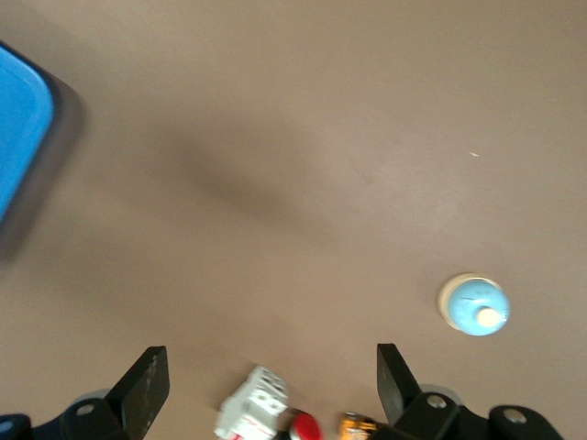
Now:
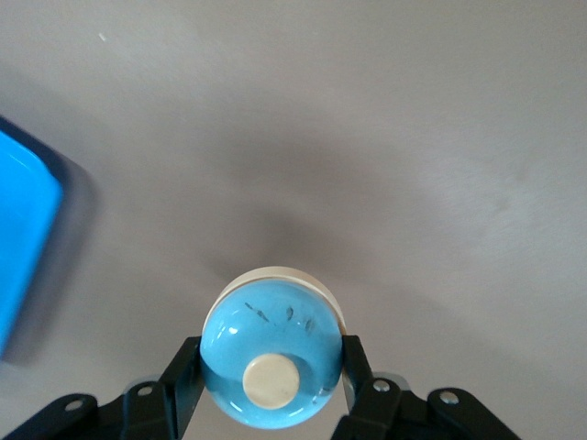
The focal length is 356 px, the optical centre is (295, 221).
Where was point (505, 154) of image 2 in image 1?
[399, 107]
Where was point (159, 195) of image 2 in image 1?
[142, 116]
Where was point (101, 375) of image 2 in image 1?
[79, 267]
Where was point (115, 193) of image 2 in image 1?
[101, 111]
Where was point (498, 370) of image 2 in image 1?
[384, 254]
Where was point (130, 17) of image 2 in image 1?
out of view
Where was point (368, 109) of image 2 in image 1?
[312, 65]
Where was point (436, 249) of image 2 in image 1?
[350, 170]
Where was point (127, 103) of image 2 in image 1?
[118, 35]
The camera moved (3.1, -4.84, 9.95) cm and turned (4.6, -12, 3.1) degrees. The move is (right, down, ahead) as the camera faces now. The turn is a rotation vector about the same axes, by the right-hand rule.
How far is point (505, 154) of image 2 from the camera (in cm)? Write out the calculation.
In image 1: (399, 107)
Lens distortion: small
Without the rotation = (399, 107) rotated by (-4.6, 12, -3.1) degrees = (477, 122)
Shift in y = 122 − 154 = -32 px
Pixels from centre = 122 − 221 = -99 px
Depth = (focal length × move down − pixels from centre × move ahead) ÷ shift = (356 × (-4.84) − (-99) × 9.95) ÷ (-32) = (-1723.04 − (-985.05)) ÷ (-32) = -737.99 ÷ (-32) = 23.1 cm
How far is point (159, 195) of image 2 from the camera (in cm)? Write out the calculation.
In image 1: (142, 116)
Lens distortion: small
Without the rotation = (142, 116) rotated by (-4.6, 12, -3.1) degrees = (222, 158)
Shift in x = 222 − 159 = 63 px
Pixels from centre = 222 − 295 = -73 px
Depth = (focal length × move right − pixels from centre × move ahead) ÷ shift = (356 × 3.1 − (-73) × 9.95) ÷ 63 = (1103.6 − (-726.35)) ÷ 63 = 1829.95 ÷ 63 = 29.0 cm
